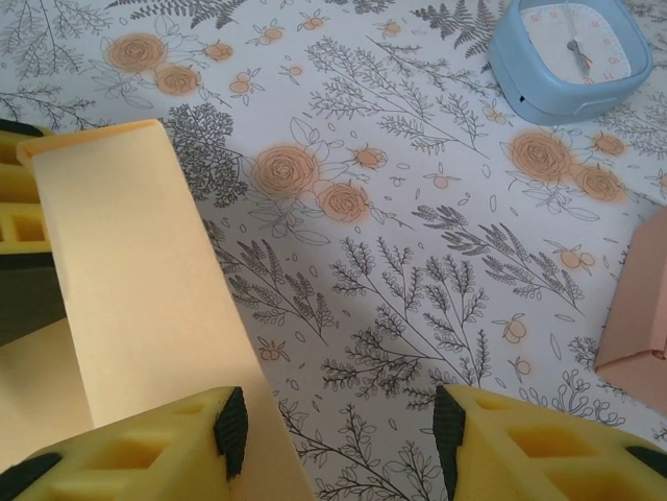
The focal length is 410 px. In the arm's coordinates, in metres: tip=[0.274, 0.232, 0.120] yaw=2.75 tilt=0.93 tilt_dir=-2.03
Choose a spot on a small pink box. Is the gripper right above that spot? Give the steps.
Small pink box: at (631, 360)
Going straight down, the gripper lands at: (320, 436)
Offset right in the image ≈ 0.144 m
Offset up in the image ≈ 0.028 m
Image right, in the arm's axes = (cos(yaw), sin(yaw)) = (cos(2.75), sin(2.75)) = (-0.924, 0.382)
Image up, in the arm's axes = (-sin(yaw), cos(yaw)) = (-0.382, -0.924)
Move = offset right * image right + offset up * image up = 0.144 * (-0.924, 0.382) + 0.028 * (-0.382, -0.924) = (-0.144, 0.029) m
New position = tip + move = (0.274, 0.232) + (-0.144, 0.029) = (0.130, 0.261) m
Distance to move = sqrt((-0.144)^2 + 0.029^2) = 0.147 m
Lined up (within 0.02 m)? 0.147 >= 0.02, so no
